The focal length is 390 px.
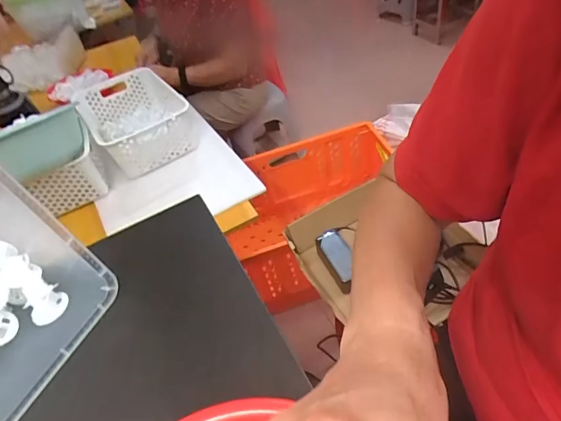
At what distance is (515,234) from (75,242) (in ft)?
1.144

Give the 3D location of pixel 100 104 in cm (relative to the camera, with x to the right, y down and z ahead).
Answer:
(-46.6, -27.5, 106.3)

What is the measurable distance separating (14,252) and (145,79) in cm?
78.0

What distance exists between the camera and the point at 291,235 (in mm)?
862

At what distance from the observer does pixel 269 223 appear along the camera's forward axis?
147.7 cm

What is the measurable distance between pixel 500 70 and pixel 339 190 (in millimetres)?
1330

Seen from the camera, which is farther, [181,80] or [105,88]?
[181,80]

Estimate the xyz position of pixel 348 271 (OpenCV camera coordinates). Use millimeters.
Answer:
(139, 123, 785)

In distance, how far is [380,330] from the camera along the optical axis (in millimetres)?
199

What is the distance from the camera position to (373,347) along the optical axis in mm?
188

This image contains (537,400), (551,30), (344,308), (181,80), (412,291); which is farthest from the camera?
(181,80)

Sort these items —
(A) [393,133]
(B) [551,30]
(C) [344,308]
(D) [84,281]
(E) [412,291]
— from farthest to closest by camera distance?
1. (A) [393,133]
2. (C) [344,308]
3. (D) [84,281]
4. (E) [412,291]
5. (B) [551,30]

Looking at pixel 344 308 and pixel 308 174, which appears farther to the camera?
pixel 308 174

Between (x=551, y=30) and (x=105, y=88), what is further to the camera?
(x=105, y=88)

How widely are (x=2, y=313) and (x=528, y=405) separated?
0.459m

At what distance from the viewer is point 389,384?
159mm

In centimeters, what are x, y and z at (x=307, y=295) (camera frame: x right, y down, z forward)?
(8.2, 25.5, 116.7)

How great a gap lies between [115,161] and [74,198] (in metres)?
0.115

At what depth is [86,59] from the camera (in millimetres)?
1439

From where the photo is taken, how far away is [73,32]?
1.377m

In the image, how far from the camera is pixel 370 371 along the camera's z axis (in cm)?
16.7

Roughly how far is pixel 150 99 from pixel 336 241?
0.644 meters

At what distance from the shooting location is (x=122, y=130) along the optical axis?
3.340 feet
